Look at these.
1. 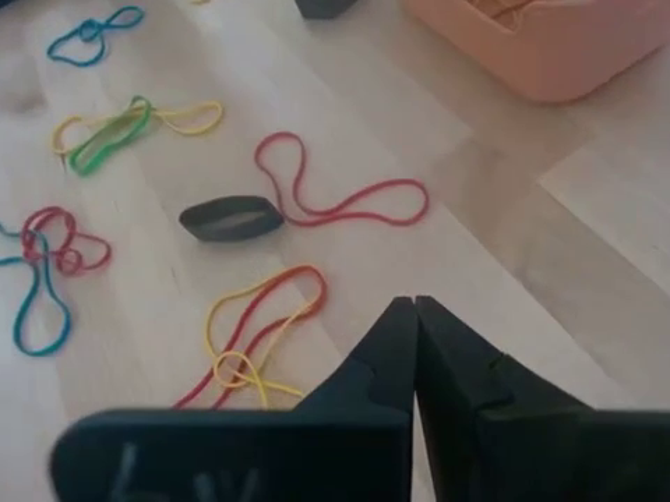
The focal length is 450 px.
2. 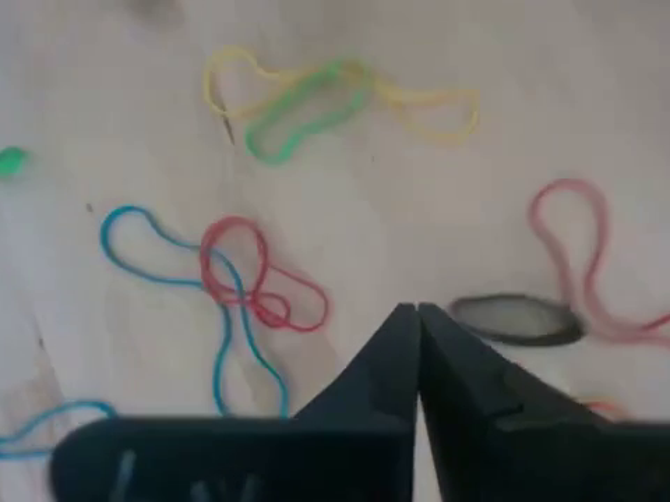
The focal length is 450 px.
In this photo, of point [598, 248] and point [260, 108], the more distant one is point [260, 108].
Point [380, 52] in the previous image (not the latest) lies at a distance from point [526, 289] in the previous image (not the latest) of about 8.2 inches.
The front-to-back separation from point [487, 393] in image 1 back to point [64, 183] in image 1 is 11.3 inches.
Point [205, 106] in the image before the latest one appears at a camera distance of 13.7 inches.
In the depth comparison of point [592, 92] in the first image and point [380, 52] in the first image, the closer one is point [592, 92] in the first image.
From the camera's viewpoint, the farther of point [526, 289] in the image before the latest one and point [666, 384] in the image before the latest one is point [526, 289] in the image before the latest one.
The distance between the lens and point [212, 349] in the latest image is 9.2 inches.
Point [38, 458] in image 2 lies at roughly 9.5 inches from the camera.
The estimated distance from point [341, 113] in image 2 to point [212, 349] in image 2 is 5.4 inches.
